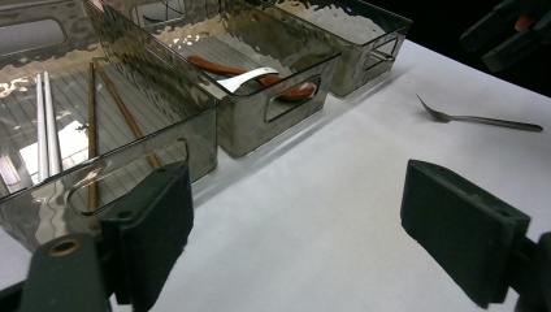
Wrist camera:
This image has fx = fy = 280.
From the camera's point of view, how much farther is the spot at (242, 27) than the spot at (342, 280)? roughly 22.0 centimetres
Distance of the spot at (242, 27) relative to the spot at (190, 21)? roughly 8.2 centimetres
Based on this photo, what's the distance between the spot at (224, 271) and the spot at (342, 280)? roughly 9.0 centimetres
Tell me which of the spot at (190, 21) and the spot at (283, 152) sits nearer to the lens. the spot at (283, 152)
